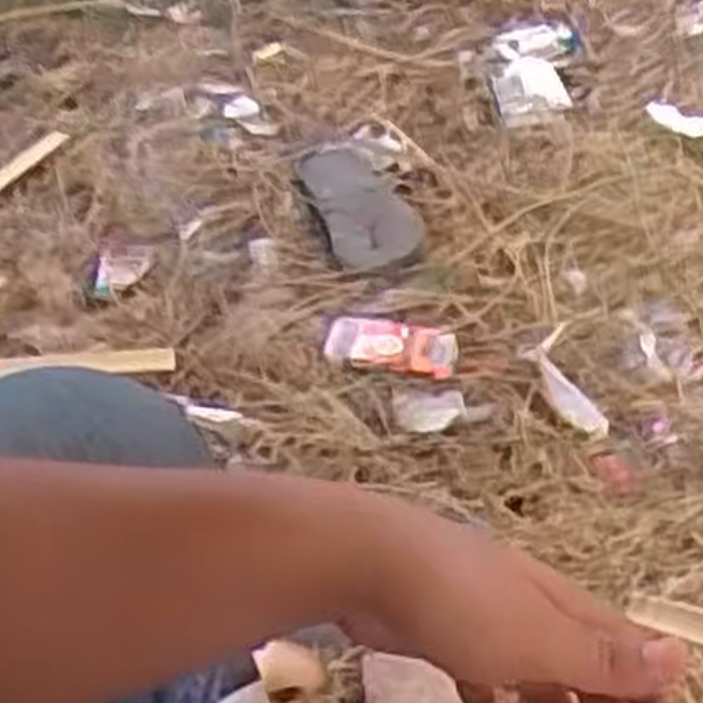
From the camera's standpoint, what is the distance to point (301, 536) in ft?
1.508

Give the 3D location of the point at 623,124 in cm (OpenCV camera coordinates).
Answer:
(33.4, -28.0, 149.6)

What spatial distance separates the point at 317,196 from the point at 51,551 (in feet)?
3.313

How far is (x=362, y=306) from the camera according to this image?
131.0 centimetres

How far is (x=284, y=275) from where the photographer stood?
4.420 ft

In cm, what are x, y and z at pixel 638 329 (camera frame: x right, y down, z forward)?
(29.1, -2.3, 123.4)

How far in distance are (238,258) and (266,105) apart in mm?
310

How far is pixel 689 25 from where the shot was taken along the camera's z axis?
5.399 ft

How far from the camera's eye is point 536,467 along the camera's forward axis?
1131 millimetres

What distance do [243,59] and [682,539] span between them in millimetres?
948

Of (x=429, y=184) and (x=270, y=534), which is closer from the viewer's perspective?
(x=270, y=534)

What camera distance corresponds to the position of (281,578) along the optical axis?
1.523 feet

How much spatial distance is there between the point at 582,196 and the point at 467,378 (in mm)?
314

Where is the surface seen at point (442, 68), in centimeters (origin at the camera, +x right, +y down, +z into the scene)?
(11.9, -36.9, 159.9)

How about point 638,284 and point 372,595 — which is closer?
point 372,595

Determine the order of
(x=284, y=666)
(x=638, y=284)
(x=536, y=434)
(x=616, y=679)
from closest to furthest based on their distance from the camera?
(x=616, y=679)
(x=284, y=666)
(x=536, y=434)
(x=638, y=284)

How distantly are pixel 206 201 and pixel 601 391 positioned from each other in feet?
1.750

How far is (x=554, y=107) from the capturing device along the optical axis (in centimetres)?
150.5

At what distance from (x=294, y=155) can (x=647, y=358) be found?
0.515 metres

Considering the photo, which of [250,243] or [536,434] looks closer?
[536,434]

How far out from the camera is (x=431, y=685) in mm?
884

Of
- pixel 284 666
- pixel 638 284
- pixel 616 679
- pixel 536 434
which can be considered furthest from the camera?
pixel 638 284

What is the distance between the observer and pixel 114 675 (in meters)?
0.466
